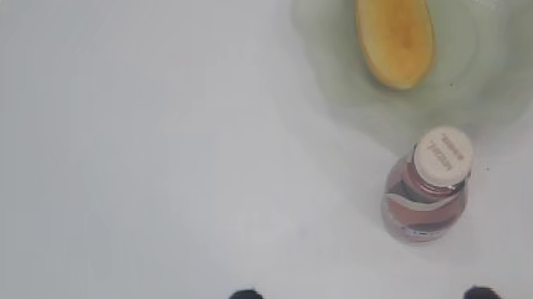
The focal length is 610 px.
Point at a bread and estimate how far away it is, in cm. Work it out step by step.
Location: (393, 17)
Opposite edges: (357, 27), (427, 9)
Apparent span = sqrt((427 - 357)^2 + (27 - 9)^2) = 72 px
Actual span ≈ 5.6 cm
Distance from the camera = focal length * actual span / apparent span = 610 * 5.6 / 72 = 47.4 cm
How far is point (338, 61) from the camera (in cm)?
48.7
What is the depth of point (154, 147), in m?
0.508
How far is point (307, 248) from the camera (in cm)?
48.5
